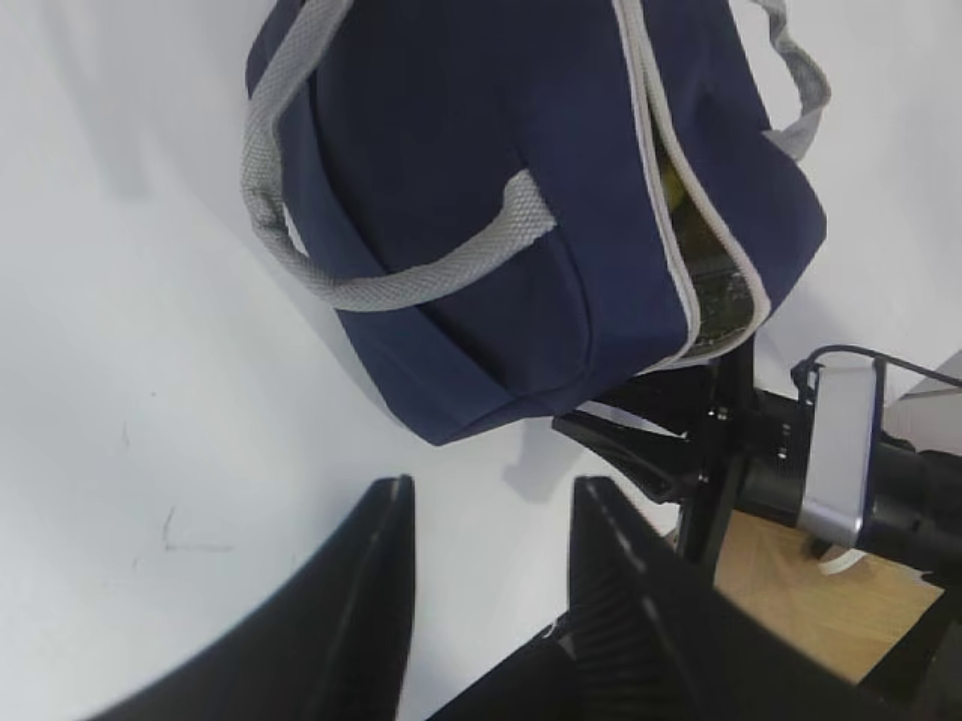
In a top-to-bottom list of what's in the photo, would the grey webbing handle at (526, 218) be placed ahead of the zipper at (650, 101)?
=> no
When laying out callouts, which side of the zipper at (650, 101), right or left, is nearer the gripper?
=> left
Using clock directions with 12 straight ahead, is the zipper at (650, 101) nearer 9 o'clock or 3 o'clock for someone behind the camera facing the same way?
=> 3 o'clock
